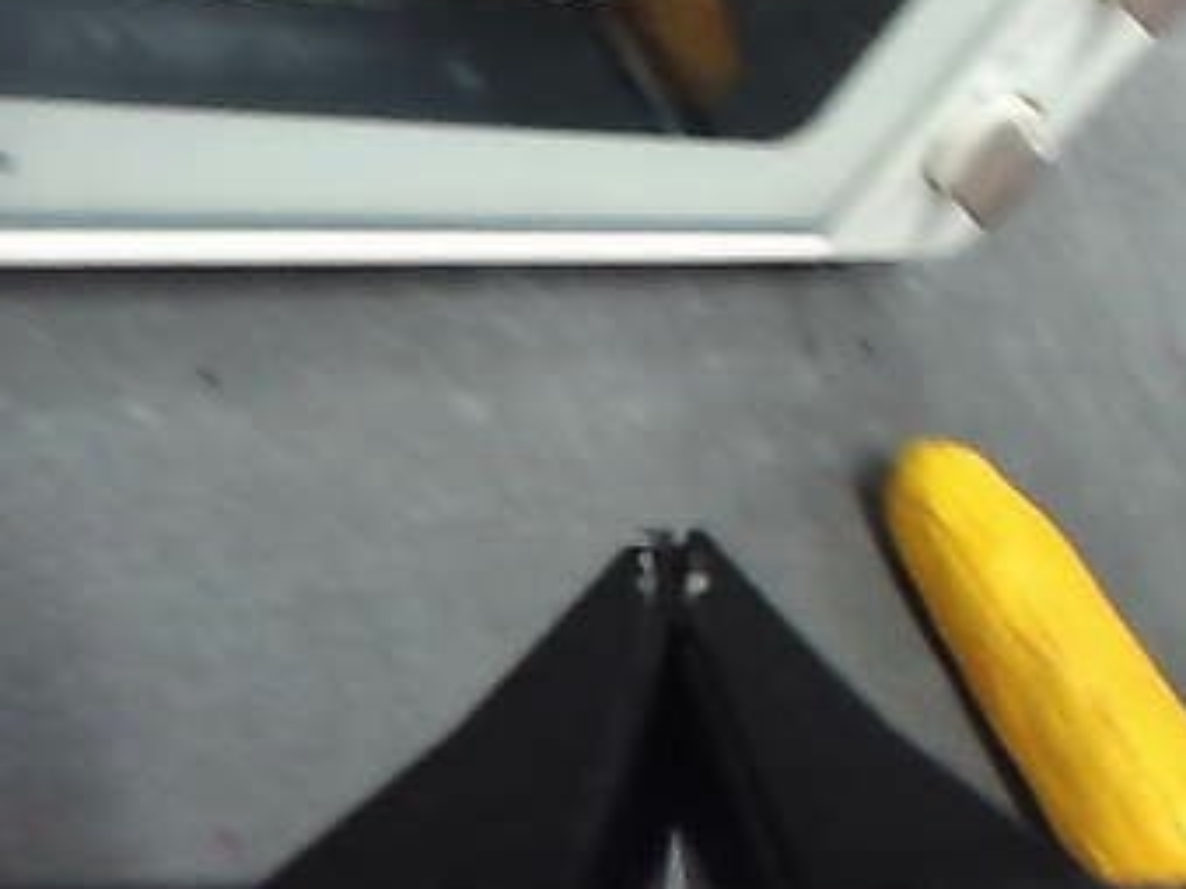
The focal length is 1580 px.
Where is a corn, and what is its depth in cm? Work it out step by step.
Pixel: (1065, 656)
Opposite edges: (981, 731), (1127, 627)
Apparent size = sqrt((1127 - 981)^2 + (731 - 627)^2) = 179 px
Physical size: about 4.4 cm
Depth = focal length * physical size / apparent size = 1580 * 4.4 / 179 = 38.8 cm
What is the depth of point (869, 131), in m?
0.433
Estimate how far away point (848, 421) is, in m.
0.465
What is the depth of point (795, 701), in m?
0.098
